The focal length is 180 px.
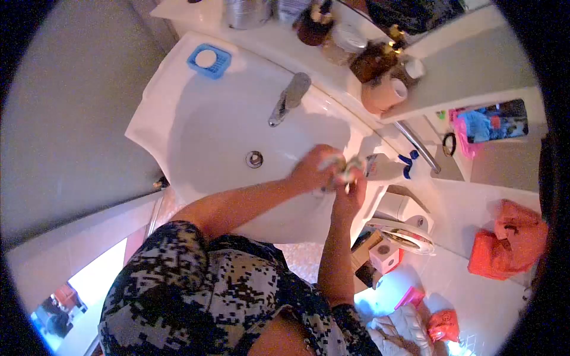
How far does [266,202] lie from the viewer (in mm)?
352

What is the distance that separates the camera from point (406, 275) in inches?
44.22

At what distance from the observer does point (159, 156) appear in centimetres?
43.1

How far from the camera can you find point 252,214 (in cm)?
34.0

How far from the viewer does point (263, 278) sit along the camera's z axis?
21.9cm

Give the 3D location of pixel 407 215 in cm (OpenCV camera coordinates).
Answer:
(64.2, 17.1, 69.5)

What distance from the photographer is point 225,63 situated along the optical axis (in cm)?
43.6

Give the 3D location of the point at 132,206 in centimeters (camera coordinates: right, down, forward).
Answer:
(-91.4, 17.5, 89.7)

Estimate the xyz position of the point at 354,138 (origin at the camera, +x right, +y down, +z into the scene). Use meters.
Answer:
(0.247, -0.127, 0.521)

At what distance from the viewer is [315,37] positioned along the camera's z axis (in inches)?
9.15

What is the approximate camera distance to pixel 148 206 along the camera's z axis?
42.99 inches

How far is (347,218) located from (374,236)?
2.047 feet

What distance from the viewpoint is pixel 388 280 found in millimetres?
1240
